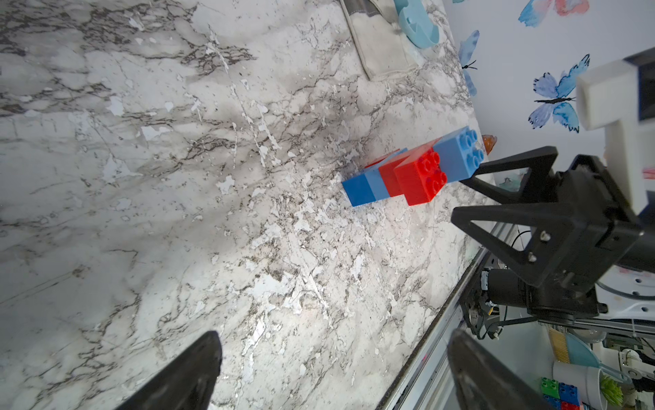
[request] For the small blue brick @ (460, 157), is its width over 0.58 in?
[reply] Yes.
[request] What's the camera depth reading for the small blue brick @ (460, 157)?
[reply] 6.5 in.
